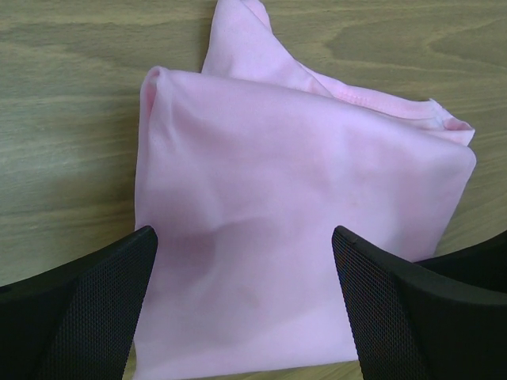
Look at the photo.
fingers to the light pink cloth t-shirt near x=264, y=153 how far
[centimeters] about 5.4 cm
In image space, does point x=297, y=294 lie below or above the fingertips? below
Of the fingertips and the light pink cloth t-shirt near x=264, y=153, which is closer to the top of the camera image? the light pink cloth t-shirt near x=264, y=153
